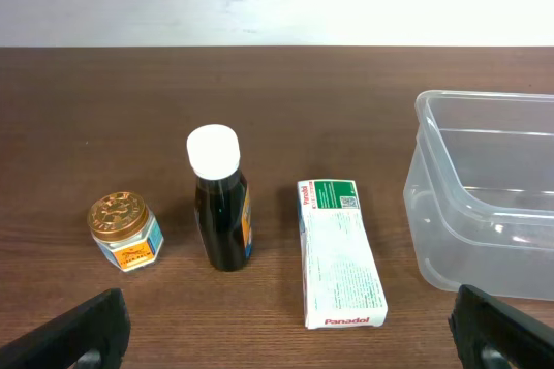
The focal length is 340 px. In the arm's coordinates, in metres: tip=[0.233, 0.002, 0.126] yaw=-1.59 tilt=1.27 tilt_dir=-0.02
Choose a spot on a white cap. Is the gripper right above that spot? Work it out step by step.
White cap: pixel (213, 145)
Where the gripper would land: below the image
Gap right in the image ≈ -0.046 m
Gap up in the image ≈ 0.112 m
Image right, in the arm's axes = (cos(yaw), sin(yaw)) = (cos(-1.59), sin(-1.59)) = (-0.019, -1.000)
Image up, in the arm's axes = (-sin(yaw), cos(yaw)) = (1.000, -0.019)
Move = gap right * image right + gap up * image up = -0.046 * (-0.019, -1.000) + 0.112 * (1.000, -0.019) = (0.113, 0.044) m
New position = tip + move = (0.233, 0.002) + (0.113, 0.044) = (0.346, 0.046) m
Distance to move = sqrt(0.113^2 + 0.044^2) = 0.121 m
Lined up (within 0.02 m)? 0.121 >= 0.02, so no
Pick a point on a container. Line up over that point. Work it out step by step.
Container: pixel (514, 186)
Where the gripper would land: below the image
Gap right in the image ≈ 0.216 m
Gap up in the image ≈ 0.190 m
Image right, in the arm's axes = (cos(yaw), sin(yaw)) = (cos(-1.59), sin(-1.59)) = (-0.019, -1.000)
Image up, in the arm's axes = (-sin(yaw), cos(yaw)) = (1.000, -0.019)
Move = gap right * image right + gap up * image up = 0.216 * (-0.019, -1.000) + 0.190 * (1.000, -0.019) = (0.186, -0.220) m
New position = tip + move = (0.233, 0.002) + (0.186, -0.220) = (0.419, -0.218) m
Distance to move = sqrt(0.186^2 + (-0.220)^2) = 0.288 m
Already lined up (within 0.02 m)? 0.288 >= 0.02, so no
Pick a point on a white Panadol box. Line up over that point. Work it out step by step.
White Panadol box: pixel (344, 295)
Where the gripper would land: below the image
Gap right in the image ≈ 0.036 m
Gap up in the image ≈ 0.065 m
Image right, in the arm's axes = (cos(yaw), sin(yaw)) = (cos(-1.59), sin(-1.59)) = (-0.019, -1.000)
Image up, in the arm's axes = (-sin(yaw), cos(yaw)) = (1.000, -0.019)
Move = gap right * image right + gap up * image up = 0.036 * (-0.019, -1.000) + 0.065 * (1.000, -0.019) = (0.064, -0.037) m
New position = tip + move = (0.233, 0.002) + (0.064, -0.037) = (0.297, -0.035) m
Distance to move = sqrt(0.064^2 + (-0.037)^2) = 0.074 m
Already lined up (within 0.02 m)? 0.074 >= 0.02, so no
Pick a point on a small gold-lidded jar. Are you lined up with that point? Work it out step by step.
Small gold-lidded jar: pixel (125, 232)
Where the gripper would land: below the image
Gap right in the image ≈ -0.113 m
Gap up in the image ≈ 0.098 m
Image right, in the arm's axes = (cos(yaw), sin(yaw)) = (cos(-1.59), sin(-1.59)) = (-0.019, -1.000)
Image up, in the arm's axes = (-sin(yaw), cos(yaw)) = (1.000, -0.019)
Move = gap right * image right + gap up * image up = -0.113 * (-0.019, -1.000) + 0.098 * (1.000, -0.019) = (0.100, 0.111) m
New position = tip + move = (0.233, 0.002) + (0.100, 0.111) = (0.333, 0.113) m
Distance to move = sqrt(0.100^2 + 0.111^2) = 0.149 m
Lined up (within 0.02 m)? 0.149 >= 0.02, so no
